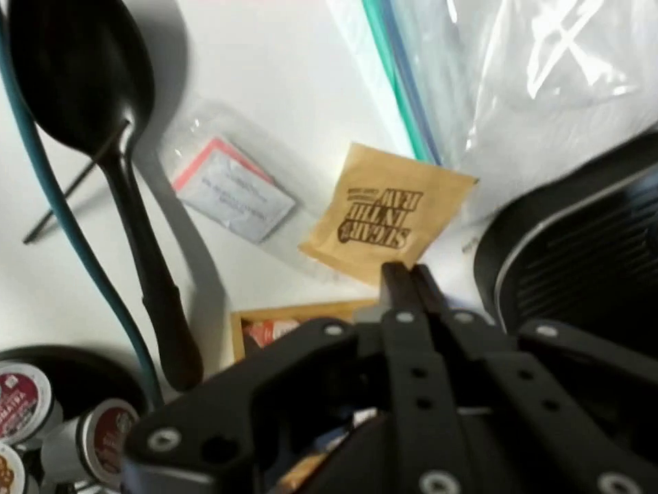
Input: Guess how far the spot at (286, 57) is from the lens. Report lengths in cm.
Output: 28.4 cm.
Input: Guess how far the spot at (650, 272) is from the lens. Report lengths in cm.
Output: 40.4 cm.
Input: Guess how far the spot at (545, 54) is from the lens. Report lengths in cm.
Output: 31.6 cm.
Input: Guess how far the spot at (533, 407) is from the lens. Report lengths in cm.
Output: 9.0 cm.
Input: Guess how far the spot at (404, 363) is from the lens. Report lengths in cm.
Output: 10.3 cm.
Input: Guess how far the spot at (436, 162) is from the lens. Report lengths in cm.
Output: 33.6 cm.
